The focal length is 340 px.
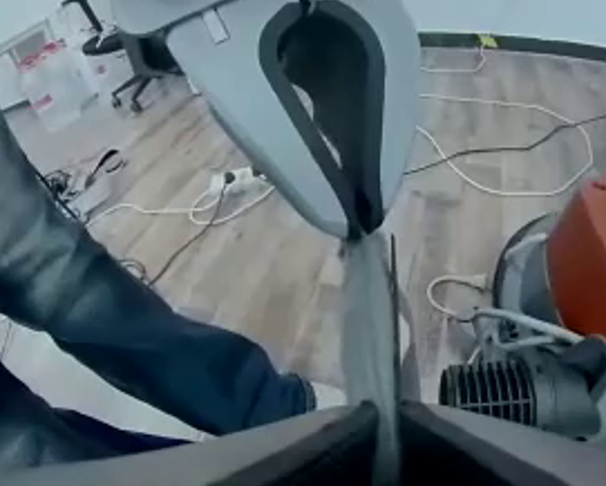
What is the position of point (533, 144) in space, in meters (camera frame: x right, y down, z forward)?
(0.716, -0.322, 0.874)

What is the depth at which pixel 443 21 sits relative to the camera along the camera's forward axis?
57.45 inches

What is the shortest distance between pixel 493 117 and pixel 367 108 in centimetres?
116.2

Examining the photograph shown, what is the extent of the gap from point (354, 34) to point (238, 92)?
5.4cm

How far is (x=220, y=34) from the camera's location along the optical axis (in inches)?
4.29

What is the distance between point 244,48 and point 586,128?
50.40 inches

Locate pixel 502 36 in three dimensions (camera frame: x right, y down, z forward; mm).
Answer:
(980, -1099, 1375)

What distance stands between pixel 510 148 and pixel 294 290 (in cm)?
77.7

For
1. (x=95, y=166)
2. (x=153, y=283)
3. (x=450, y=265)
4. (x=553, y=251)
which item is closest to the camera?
(x=553, y=251)

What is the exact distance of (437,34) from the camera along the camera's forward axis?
4.998 ft

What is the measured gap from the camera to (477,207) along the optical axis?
76.6 cm

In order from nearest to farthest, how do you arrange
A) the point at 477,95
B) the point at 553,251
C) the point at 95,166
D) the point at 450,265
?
the point at 553,251 → the point at 450,265 → the point at 477,95 → the point at 95,166

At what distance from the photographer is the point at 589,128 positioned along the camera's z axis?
859 millimetres

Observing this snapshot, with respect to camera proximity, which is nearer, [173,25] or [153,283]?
[173,25]

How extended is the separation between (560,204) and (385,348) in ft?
2.791

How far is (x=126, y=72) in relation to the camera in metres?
2.213

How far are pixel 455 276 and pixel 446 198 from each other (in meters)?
0.256

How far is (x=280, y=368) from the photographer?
64.1 cm

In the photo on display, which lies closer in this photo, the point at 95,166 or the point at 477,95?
the point at 477,95

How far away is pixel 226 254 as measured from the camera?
2.891 feet

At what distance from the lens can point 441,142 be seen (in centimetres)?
98.6

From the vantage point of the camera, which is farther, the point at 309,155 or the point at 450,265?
the point at 450,265

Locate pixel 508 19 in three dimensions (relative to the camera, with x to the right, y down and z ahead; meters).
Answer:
(0.981, -1.165, 1.298)
